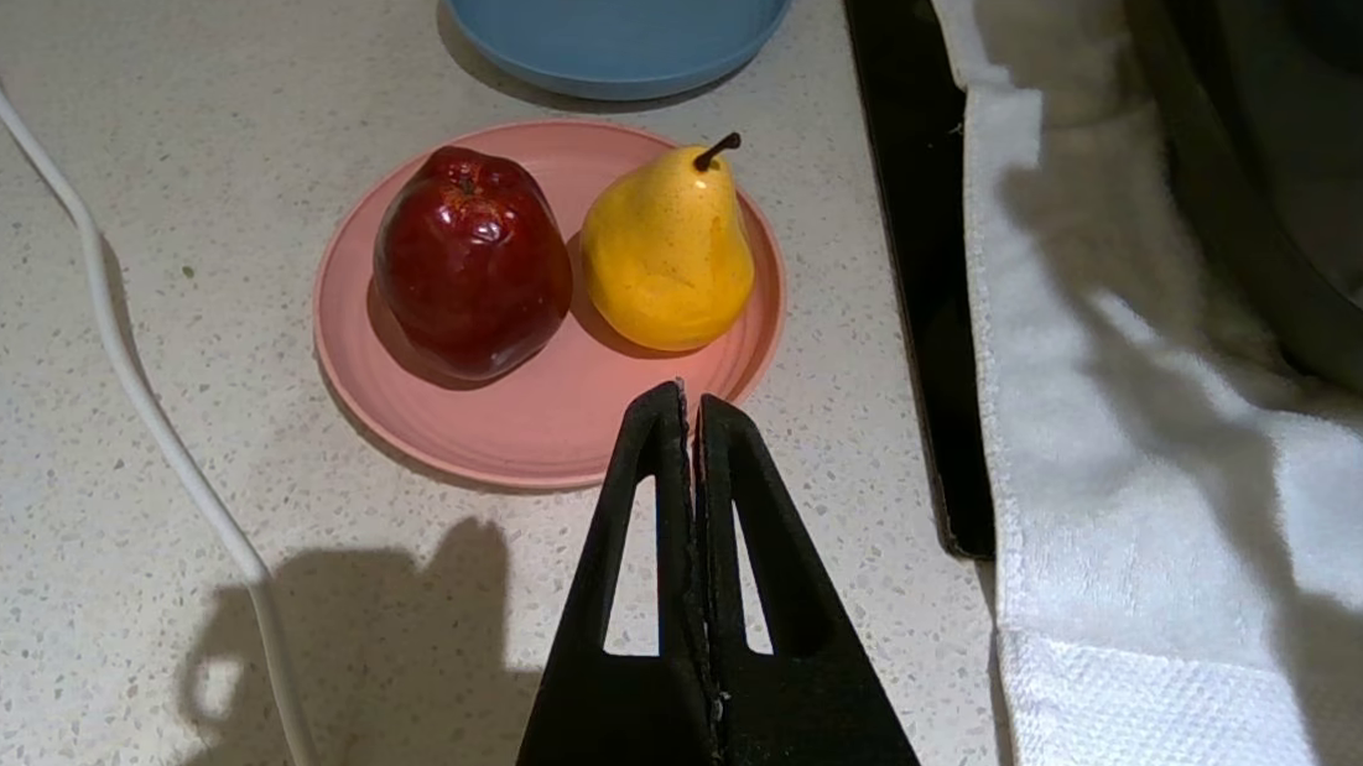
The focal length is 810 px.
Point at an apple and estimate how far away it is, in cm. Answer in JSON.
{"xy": [471, 251], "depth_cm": 26.7}
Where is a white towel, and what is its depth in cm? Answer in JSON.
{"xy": [1191, 468], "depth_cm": 31.0}
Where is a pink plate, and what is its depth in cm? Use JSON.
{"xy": [515, 431], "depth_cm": 31.5}
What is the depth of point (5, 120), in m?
0.397
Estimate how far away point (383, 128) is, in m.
0.408
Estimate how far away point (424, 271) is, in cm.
27.1
